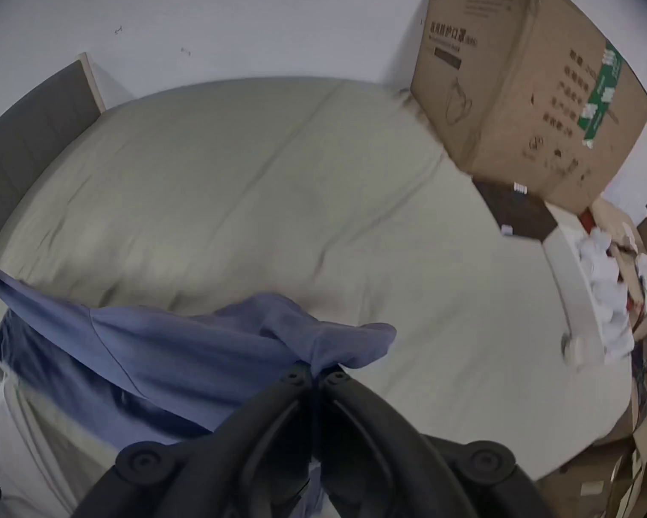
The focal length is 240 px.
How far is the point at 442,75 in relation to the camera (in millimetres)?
516

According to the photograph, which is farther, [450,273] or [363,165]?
[363,165]

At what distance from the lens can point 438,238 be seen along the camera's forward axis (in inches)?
13.84

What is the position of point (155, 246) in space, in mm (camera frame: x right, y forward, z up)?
(-251, 308, 20)

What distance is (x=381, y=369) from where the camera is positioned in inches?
9.58

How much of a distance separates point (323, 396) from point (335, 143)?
49.4 centimetres

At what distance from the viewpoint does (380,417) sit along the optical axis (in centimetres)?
6.4

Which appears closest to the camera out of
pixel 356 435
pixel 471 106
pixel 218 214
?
pixel 356 435

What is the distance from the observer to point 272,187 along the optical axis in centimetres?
38.5

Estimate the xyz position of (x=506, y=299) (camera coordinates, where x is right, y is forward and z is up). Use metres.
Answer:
(0.280, 0.299, -0.061)

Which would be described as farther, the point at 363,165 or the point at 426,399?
the point at 363,165

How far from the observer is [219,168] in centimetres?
41.2

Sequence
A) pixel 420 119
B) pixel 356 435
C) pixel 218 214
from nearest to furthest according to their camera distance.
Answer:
pixel 356 435 < pixel 218 214 < pixel 420 119

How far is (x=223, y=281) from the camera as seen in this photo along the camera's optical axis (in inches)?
11.30

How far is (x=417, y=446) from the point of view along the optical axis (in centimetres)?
4.9

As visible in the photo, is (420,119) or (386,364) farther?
(420,119)

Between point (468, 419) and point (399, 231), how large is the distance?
27.3 centimetres

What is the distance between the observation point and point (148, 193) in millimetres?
371

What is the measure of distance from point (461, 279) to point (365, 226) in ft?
0.53

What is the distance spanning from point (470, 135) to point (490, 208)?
170mm

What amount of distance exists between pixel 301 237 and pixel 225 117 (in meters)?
0.46

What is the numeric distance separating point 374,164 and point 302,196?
17.1 cm

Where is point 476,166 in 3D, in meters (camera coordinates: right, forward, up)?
(0.347, 0.455, 0.209)
